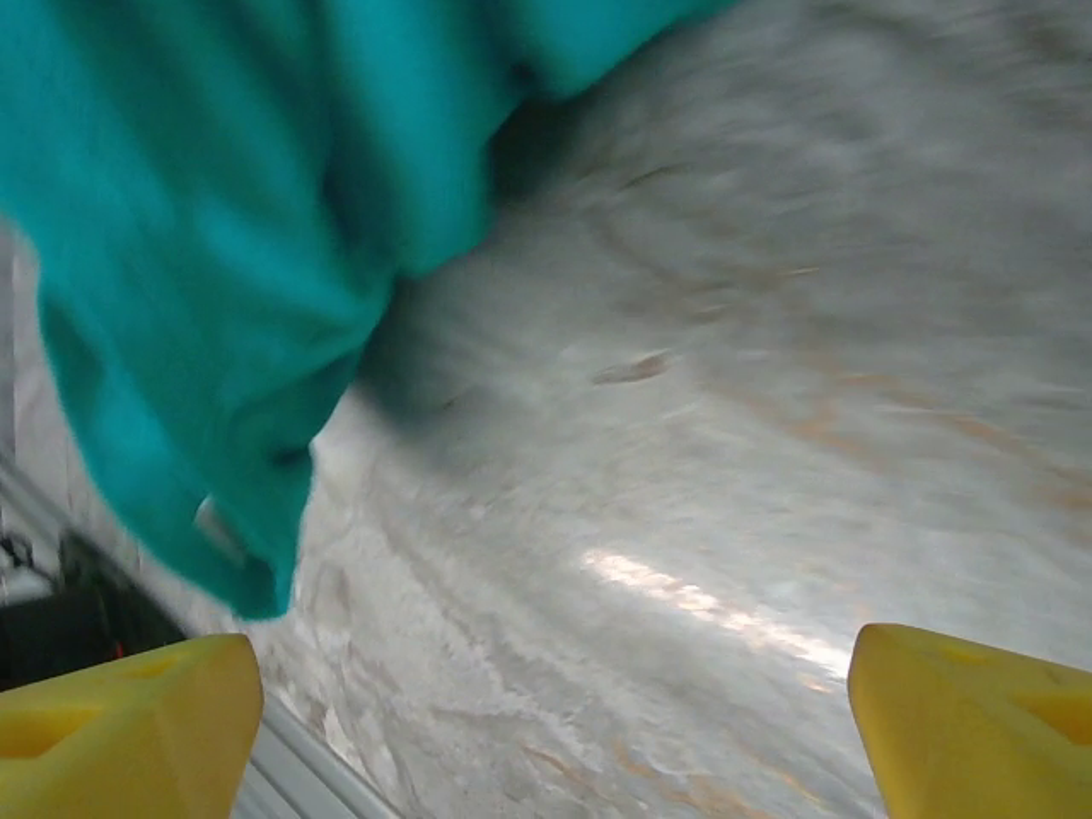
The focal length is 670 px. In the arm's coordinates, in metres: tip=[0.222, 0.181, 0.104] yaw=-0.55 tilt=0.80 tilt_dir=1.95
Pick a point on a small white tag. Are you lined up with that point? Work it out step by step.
Small white tag: at (214, 524)
Spot straight below the gripper: (787, 552)
Error right in the picture ≈ -0.129 m
Error up in the picture ≈ 0.006 m
Picture right, in the arm's axes = (cos(yaw), sin(yaw)) = (cos(-0.55), sin(-0.55)) = (0.853, -0.523)
Picture up, in the arm's axes = (-sin(yaw), cos(yaw)) = (0.523, 0.853)
Move = error right × picture right + error up × picture up = -0.129 × (0.853, -0.523) + 0.006 × (0.523, 0.853) = (-0.107, 0.073) m
Goal = tip + move = (0.222, 0.181) + (-0.107, 0.073) = (0.115, 0.254) m
Length of the move = √((-0.107)² + 0.073²) = 0.130 m
Lined up (within 0.02 m)? 0.130 ≥ 0.02, so no
